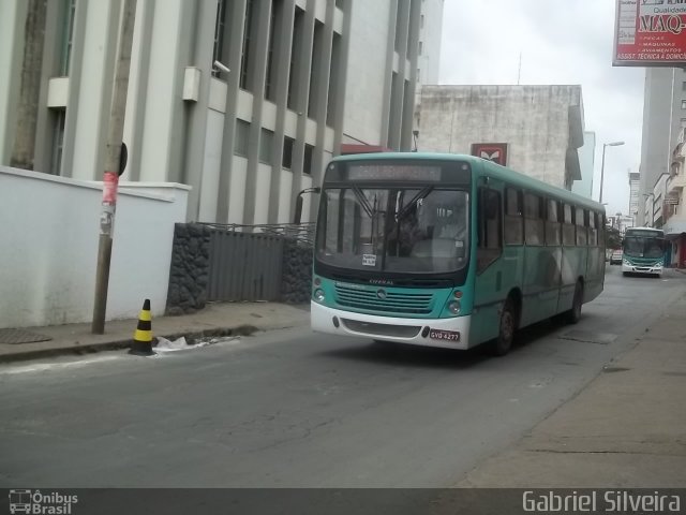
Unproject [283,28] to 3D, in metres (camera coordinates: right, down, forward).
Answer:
(-1.81, -6.97, 20.83)

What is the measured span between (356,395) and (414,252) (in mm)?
2529

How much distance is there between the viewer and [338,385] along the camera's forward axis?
8484mm

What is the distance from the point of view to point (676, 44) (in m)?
13.6

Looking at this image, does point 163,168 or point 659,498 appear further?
point 163,168

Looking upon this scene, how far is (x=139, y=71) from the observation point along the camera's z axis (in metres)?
17.1

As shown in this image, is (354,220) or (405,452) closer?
(405,452)

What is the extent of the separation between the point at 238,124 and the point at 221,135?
1.10 metres

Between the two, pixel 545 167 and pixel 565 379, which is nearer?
pixel 565 379

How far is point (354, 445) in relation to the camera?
19.5 ft

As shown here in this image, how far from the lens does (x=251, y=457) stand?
5.46 m

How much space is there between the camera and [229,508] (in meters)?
4.39

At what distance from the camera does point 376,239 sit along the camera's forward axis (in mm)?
9898

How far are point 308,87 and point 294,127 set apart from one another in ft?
4.66

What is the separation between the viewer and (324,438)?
6137 millimetres

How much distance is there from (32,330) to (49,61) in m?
11.4

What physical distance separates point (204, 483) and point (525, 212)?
27.8 ft

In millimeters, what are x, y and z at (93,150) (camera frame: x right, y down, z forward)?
(-6583, -2817, 18062)

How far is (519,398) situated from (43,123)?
16.0m

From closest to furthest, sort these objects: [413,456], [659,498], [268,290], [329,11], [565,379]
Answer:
[659,498] → [413,456] → [565,379] → [268,290] → [329,11]

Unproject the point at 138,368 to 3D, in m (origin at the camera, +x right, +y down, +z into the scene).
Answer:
(-2.67, 1.45, 8.95)

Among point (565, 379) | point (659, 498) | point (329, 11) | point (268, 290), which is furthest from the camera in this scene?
point (329, 11)

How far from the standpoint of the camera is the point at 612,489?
4730 mm
